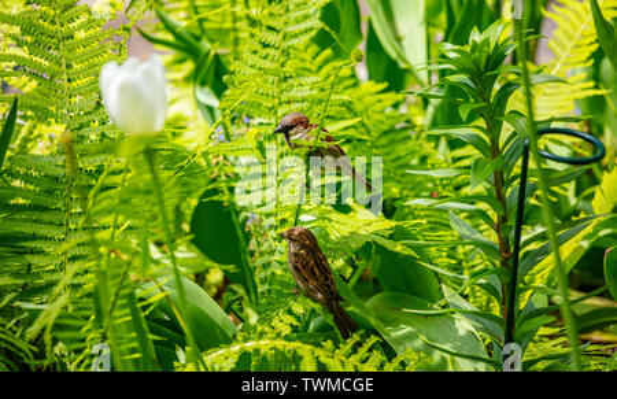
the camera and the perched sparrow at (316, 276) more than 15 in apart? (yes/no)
yes
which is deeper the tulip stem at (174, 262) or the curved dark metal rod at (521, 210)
I'd go with the curved dark metal rod.
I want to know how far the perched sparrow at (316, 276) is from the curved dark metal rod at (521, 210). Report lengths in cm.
I get 24.9 cm.
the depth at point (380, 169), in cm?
Roughly 134.9 cm from the viewpoint.
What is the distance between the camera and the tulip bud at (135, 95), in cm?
71.6 cm from the camera.
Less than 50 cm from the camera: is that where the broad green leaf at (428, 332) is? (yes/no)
no
